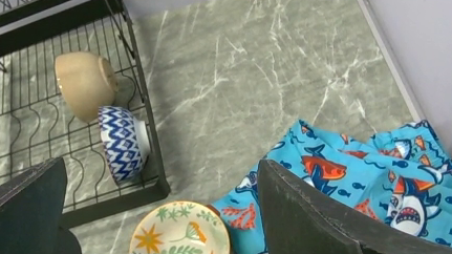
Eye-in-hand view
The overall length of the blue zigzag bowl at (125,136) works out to 96 mm.
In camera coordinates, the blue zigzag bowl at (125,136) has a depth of 537 mm.
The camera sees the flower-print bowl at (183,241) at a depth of 519 mm.
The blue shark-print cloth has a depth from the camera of 473 mm.
